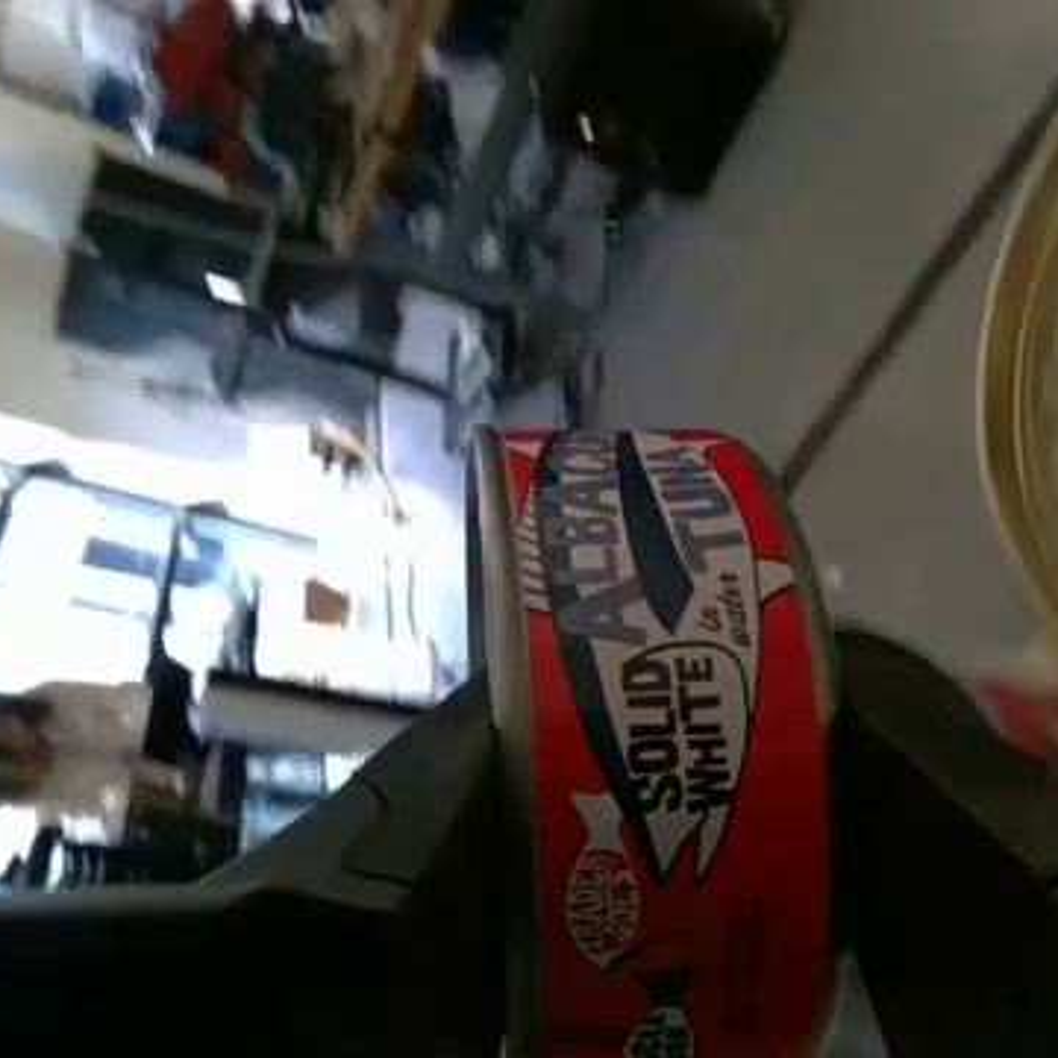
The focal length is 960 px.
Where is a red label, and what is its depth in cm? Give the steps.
Location: (683, 797)
Edge pixels: (535, 751), (822, 733)
Span in the image = sqrt((822 - 535)**2 + (751 - 733)**2) = 288 px
Real span ~ 2.6 cm
Depth = focal length * real span / span in the image = 960 * 2.6 / 288 = 8.7 cm
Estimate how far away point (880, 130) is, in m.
2.009
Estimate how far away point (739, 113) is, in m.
2.510
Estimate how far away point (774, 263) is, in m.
2.253
